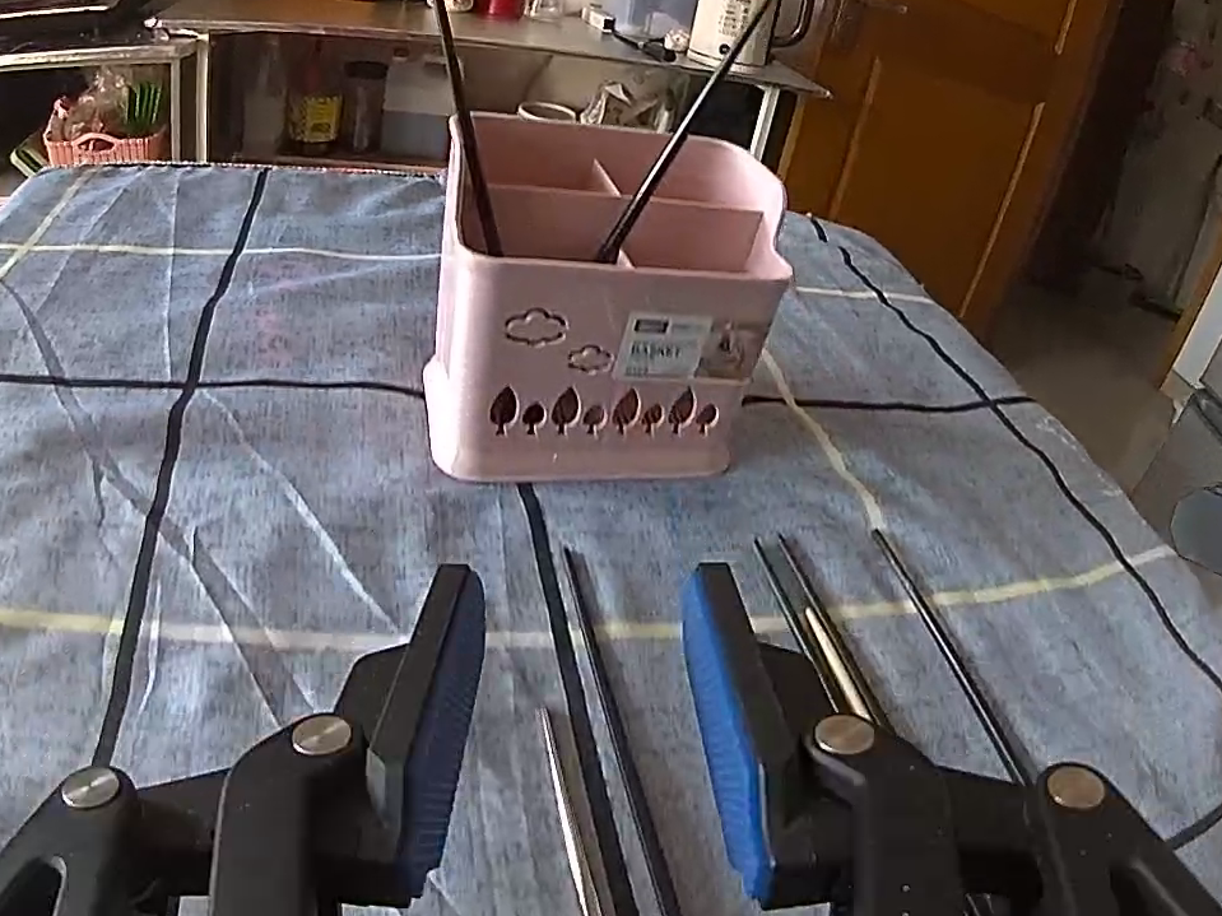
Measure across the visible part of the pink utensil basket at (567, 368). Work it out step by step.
Real span ≈ 17.2 cm
Opposite edges: (589, 479), (630, 130)
Span in the image = sqrt((630 - 589)^2 + (479 - 130)^2) = 351 px
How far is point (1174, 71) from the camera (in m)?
2.606
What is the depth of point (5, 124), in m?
1.110
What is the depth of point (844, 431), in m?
0.434
